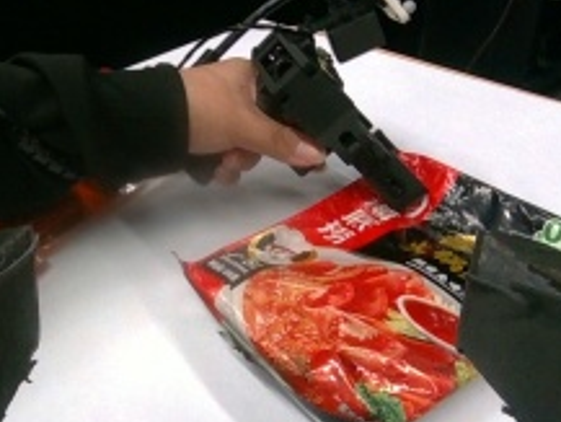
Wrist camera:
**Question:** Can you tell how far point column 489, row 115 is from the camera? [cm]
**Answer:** 50.1 cm

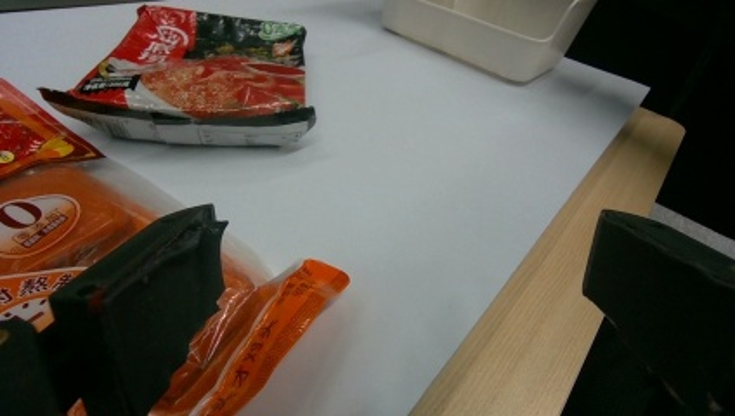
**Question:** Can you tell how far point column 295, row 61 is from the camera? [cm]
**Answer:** 32.2 cm

